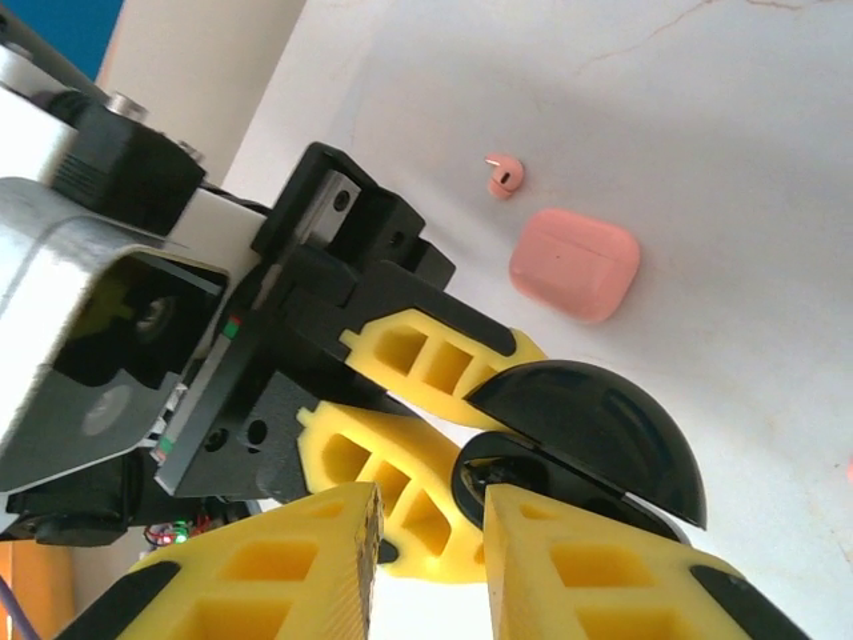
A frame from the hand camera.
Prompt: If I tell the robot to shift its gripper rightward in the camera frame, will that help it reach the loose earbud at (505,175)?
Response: yes

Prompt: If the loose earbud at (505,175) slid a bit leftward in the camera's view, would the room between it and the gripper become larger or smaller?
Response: smaller

